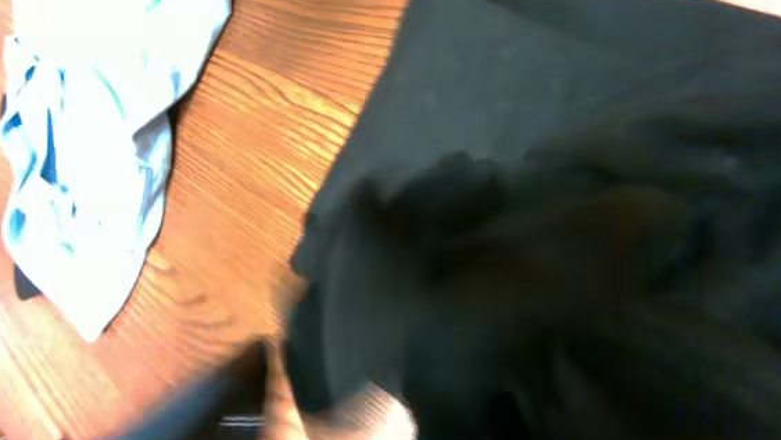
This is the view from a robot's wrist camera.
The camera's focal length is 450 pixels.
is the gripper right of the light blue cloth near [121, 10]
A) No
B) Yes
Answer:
B
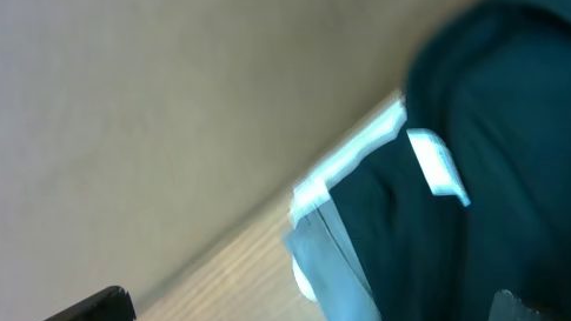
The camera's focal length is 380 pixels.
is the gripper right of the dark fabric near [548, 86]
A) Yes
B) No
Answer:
B
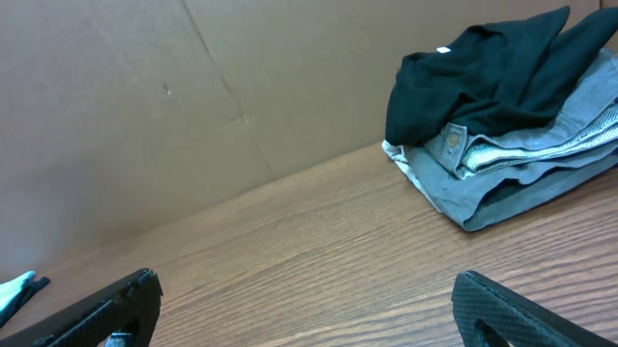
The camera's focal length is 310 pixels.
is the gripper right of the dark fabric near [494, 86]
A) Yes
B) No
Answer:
B
